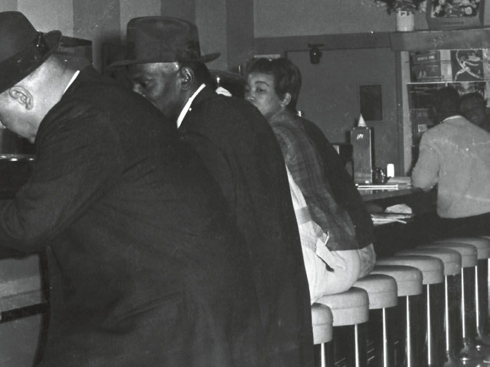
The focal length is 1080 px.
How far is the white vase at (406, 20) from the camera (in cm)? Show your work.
Opposite edges: (404, 11), (404, 32)
Actual size: about 16.4 cm
Size in the image = 32 - 11 = 21 px
Depth = focal length * actual size / size in the image = 1080 * 16.4 / 21 = 843.4 cm
